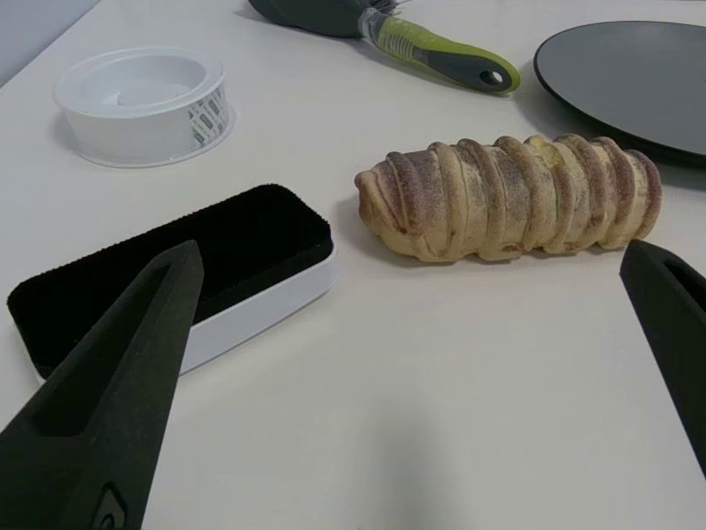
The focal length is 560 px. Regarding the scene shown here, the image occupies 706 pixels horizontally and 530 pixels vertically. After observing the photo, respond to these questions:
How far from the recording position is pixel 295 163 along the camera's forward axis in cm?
34.3

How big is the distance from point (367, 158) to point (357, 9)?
18.6cm

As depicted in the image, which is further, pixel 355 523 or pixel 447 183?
pixel 447 183

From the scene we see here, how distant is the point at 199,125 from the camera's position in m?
0.346

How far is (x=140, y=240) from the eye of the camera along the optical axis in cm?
23.0

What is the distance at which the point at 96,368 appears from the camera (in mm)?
85

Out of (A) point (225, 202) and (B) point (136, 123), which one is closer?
(A) point (225, 202)

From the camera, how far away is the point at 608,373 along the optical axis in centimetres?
21.8

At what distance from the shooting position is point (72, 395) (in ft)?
0.263

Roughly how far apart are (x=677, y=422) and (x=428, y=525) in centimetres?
10.3

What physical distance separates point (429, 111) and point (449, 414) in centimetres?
25.0

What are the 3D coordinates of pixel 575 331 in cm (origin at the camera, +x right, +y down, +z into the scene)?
(9.6, 2.9, 23.6)

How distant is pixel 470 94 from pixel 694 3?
35.9cm

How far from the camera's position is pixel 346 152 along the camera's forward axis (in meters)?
0.352

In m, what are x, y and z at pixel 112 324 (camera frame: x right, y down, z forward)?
(-0.039, 0.010, 0.093)

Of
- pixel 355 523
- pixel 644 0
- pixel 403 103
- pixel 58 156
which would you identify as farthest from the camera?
pixel 644 0

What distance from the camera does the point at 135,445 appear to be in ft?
0.274

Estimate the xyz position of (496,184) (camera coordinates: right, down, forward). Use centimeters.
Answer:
(6.4, -3.6, 24.7)

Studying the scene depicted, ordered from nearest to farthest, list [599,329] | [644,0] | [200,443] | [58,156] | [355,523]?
[355,523]
[200,443]
[599,329]
[58,156]
[644,0]

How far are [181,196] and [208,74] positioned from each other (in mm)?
90

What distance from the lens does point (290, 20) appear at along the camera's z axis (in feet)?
1.664

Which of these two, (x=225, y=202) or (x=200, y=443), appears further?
(x=225, y=202)

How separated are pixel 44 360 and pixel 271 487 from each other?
0.286ft
